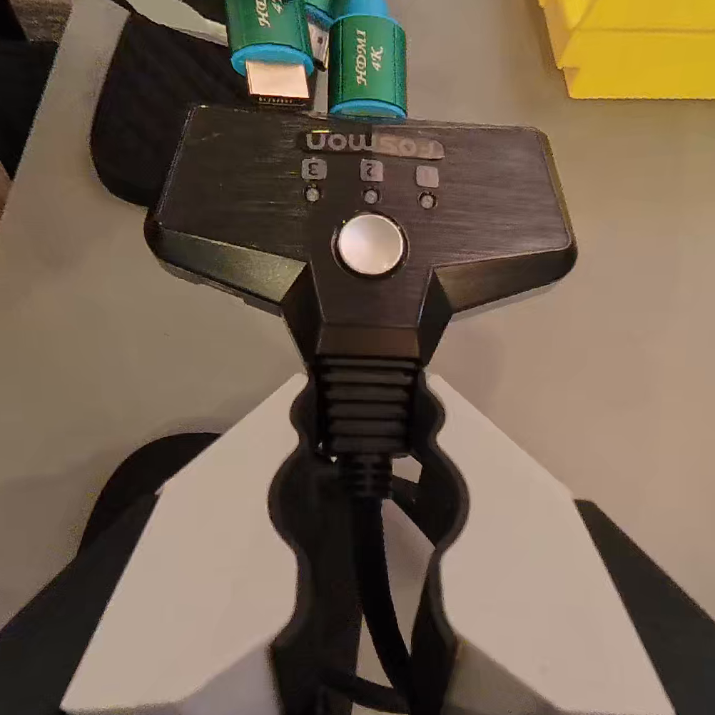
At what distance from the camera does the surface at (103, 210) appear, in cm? 35.8 cm
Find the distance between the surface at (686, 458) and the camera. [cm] 29.3 cm
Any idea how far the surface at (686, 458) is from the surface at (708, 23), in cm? 26.1 cm
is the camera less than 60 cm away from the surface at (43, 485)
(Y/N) Y
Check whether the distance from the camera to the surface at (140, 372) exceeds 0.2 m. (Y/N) Y
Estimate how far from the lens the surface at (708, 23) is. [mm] 369 mm
